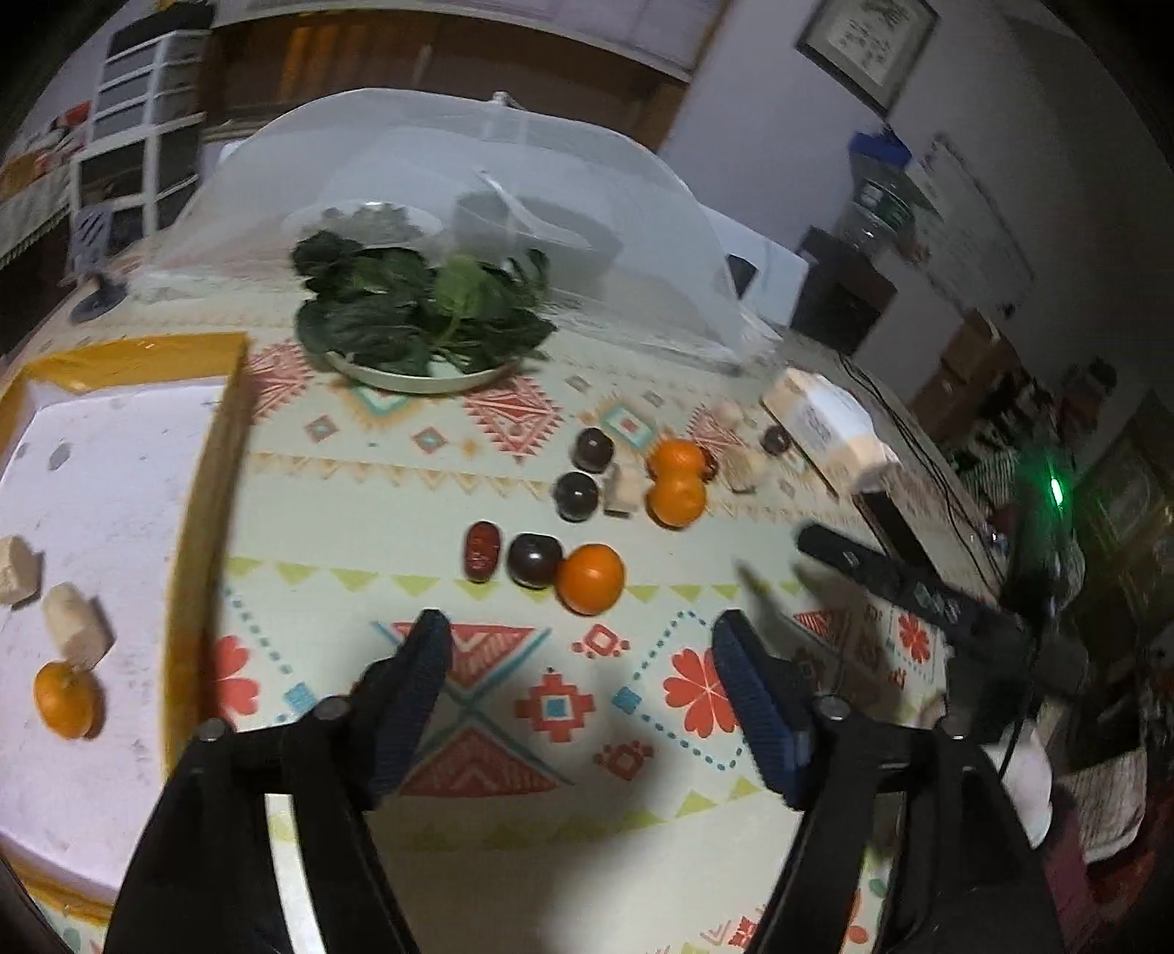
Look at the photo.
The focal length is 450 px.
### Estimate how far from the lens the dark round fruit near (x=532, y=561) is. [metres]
Approximately 0.213 metres.

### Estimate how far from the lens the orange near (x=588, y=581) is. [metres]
Approximately 0.205 metres.

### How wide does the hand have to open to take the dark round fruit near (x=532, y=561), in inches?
Approximately 1.0 inches.

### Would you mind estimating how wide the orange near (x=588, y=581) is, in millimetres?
Approximately 34 millimetres.

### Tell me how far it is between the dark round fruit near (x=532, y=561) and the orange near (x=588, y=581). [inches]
Approximately 1.1 inches.

